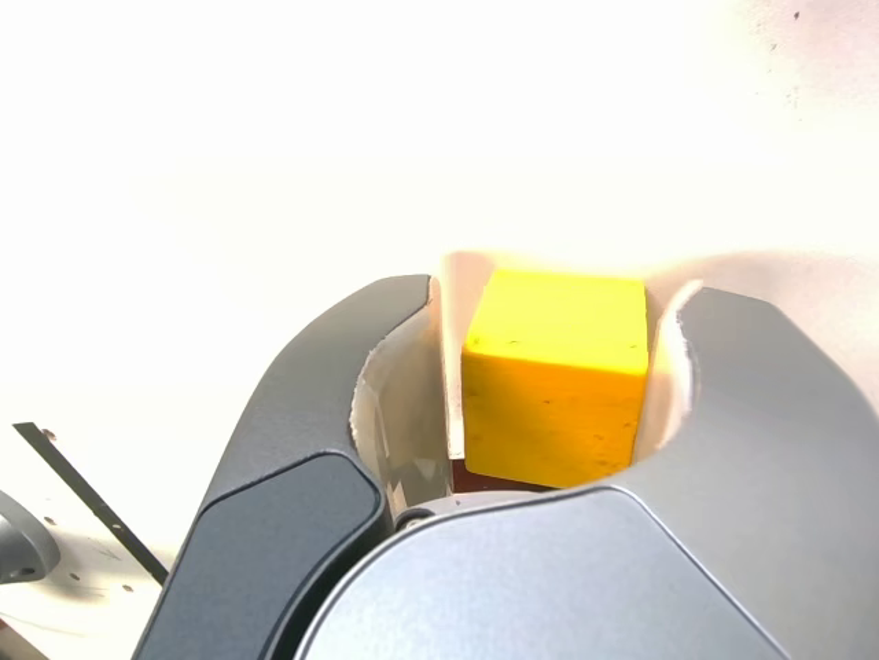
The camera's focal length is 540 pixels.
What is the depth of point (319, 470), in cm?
7.2
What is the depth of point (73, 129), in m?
0.171
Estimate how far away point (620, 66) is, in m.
0.117
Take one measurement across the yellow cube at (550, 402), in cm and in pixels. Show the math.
Physical span ~ 5.4 cm
Edges: (543, 484), (562, 274)
Apparent span = sqrt((562 - 543)**2 + (484 - 274)**2) = 211 px
